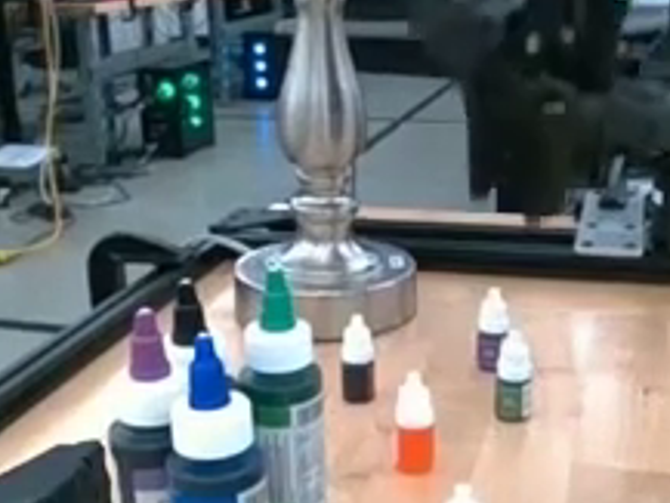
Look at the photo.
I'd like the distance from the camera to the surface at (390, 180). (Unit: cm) 332.6 cm
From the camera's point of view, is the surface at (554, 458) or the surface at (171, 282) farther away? the surface at (171, 282)
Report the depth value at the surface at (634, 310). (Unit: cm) 65.9 cm
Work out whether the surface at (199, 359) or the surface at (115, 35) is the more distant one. the surface at (115, 35)
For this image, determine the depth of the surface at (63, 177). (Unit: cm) 389.2 cm
